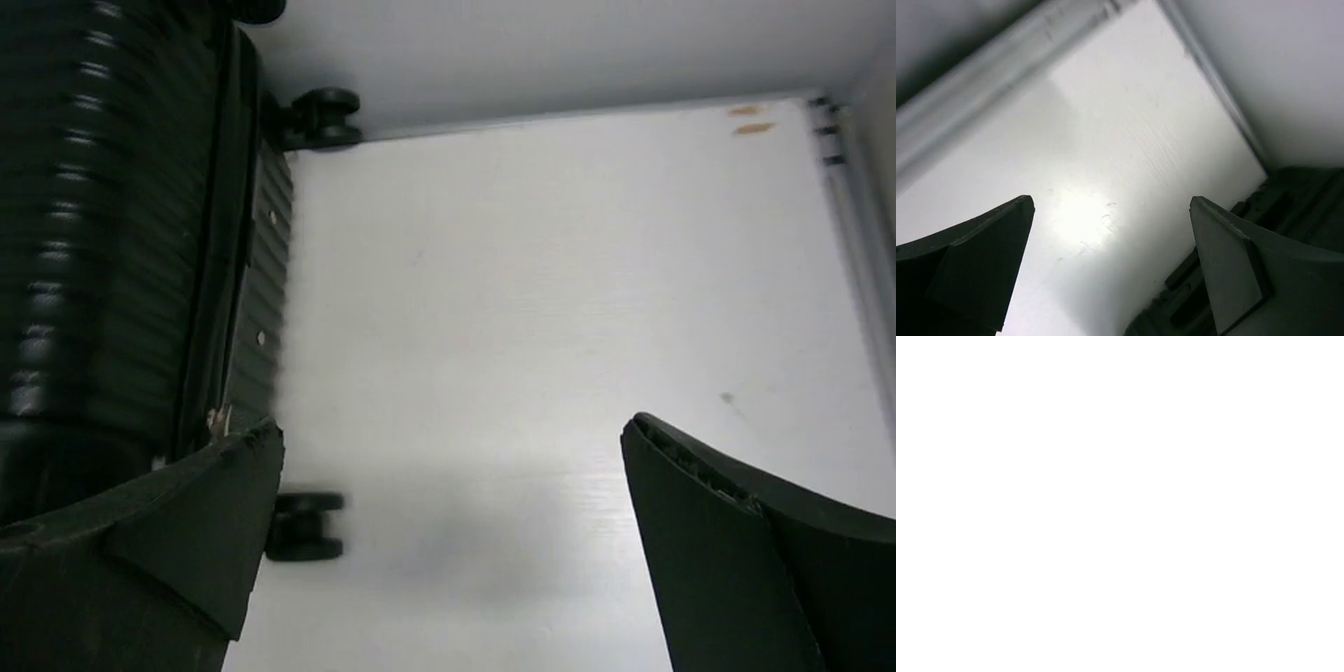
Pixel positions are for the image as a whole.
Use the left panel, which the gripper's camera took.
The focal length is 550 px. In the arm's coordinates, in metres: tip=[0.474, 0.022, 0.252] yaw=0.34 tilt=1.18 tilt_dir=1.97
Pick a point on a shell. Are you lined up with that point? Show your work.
Shell: at (126, 238)
Where the gripper would land, going straight down: (487, 486)
Gap right in the picture: about -0.158 m
Gap up in the picture: about 0.103 m
Picture right, in the arm's axes = (cos(yaw), sin(yaw)) = (cos(0.34), sin(0.34)) = (0.943, 0.333)
Picture up, in the arm's axes = (-sin(yaw), cos(yaw)) = (-0.333, 0.943)
Move = gap right * picture right + gap up * picture up = -0.158 * (0.943, 0.333) + 0.103 * (-0.333, 0.943) = (-0.183, 0.045) m
Target = tip + move = (0.474, 0.022) + (-0.183, 0.045) = (0.291, 0.067) m
Distance to move = sqrt((-0.183)^2 + 0.045^2) = 0.188 m
Lined up (within 0.02 m)? 0.188 >= 0.02, so no
